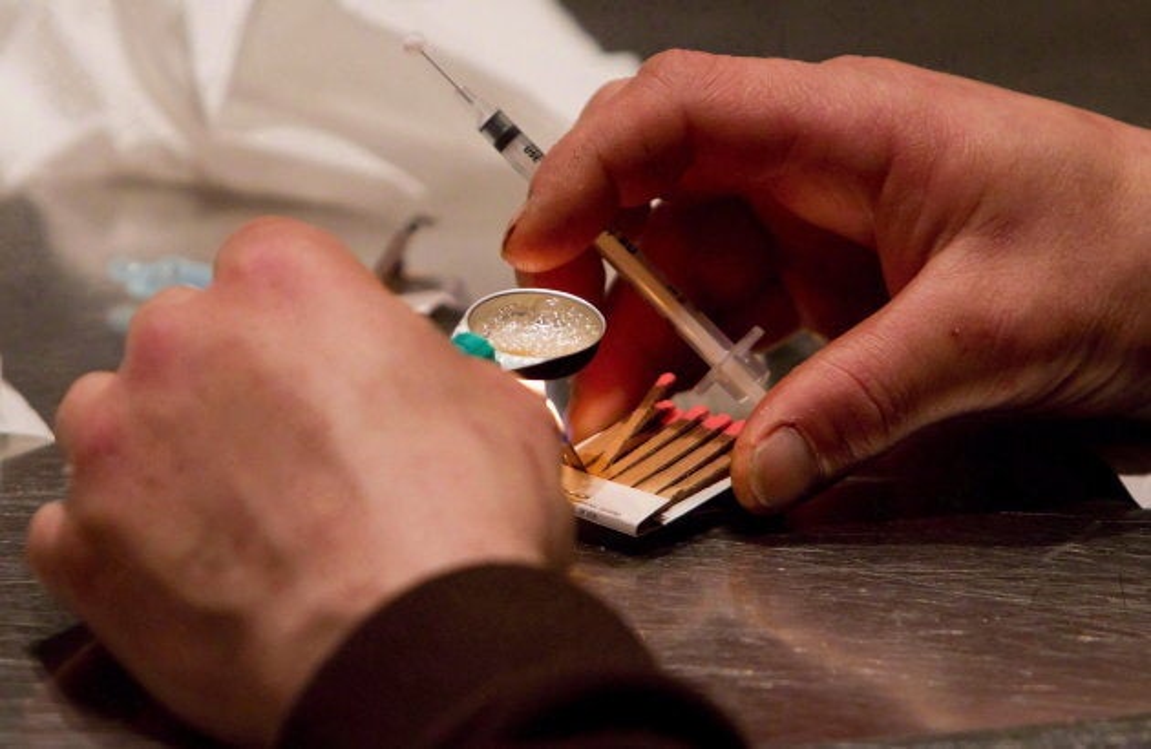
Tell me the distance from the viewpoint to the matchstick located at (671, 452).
18.1 inches
